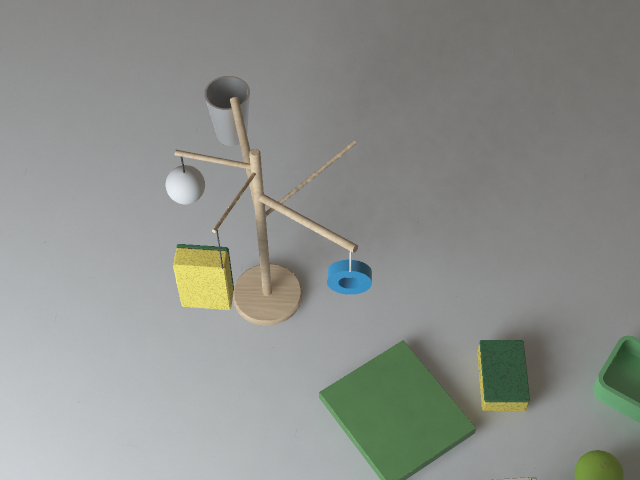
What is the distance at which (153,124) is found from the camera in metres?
2.038

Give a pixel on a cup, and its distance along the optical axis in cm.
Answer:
(221, 101), 173.1 cm

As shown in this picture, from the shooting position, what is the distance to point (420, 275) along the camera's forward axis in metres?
1.847

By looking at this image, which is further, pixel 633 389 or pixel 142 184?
pixel 142 184

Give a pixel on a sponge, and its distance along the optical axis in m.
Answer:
(203, 276), 1.553 m

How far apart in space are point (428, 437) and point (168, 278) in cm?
51.7

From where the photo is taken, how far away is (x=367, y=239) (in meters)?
1.889

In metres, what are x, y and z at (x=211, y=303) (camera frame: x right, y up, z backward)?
(-0.160, -0.094, -1.614)

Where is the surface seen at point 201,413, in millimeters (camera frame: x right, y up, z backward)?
(-185, -271, -1707)

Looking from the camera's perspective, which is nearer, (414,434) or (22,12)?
(414,434)

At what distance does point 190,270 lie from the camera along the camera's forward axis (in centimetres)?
154.2

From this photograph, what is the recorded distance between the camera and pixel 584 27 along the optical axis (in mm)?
2171

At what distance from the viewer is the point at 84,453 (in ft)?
5.482

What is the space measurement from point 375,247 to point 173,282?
34.9 cm

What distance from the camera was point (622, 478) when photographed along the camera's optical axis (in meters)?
1.593

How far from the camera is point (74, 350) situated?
1771 millimetres

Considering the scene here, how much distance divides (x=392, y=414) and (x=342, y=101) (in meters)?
0.659

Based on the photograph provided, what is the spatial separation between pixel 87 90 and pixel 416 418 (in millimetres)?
911
